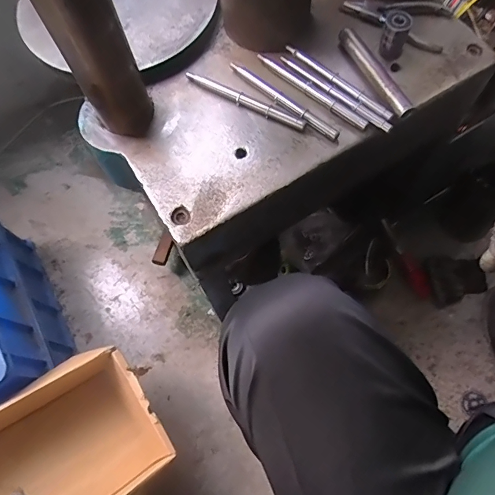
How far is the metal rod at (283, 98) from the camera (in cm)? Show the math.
Endpoints: (230, 64), (337, 138)
Physical span ≈ 15.6 cm
Span in the image = √((337 − 230)² + (138 − 64)²) = 130 px
Focal length ≈ 410 px
Depth = focal length × physical span / span in the image = 410 × 15.6 / 130 = 49.2 cm
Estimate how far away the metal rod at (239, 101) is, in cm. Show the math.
Endpoints: (185, 74), (305, 128)
Physical span ≈ 15.8 cm
Span in the image = √((305 − 185)² + (128 − 74)²) = 132 px
Depth = focal length × physical span / span in the image = 410 × 15.8 / 132 = 49.1 cm
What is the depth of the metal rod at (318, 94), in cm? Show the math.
Endpoints: (257, 55), (366, 128)
Physical span ≈ 15.8 cm
Span in the image = √((366 − 257)² + (128 − 55)²) = 131 px
Depth = focal length × physical span / span in the image = 410 × 15.8 / 131 = 49.5 cm
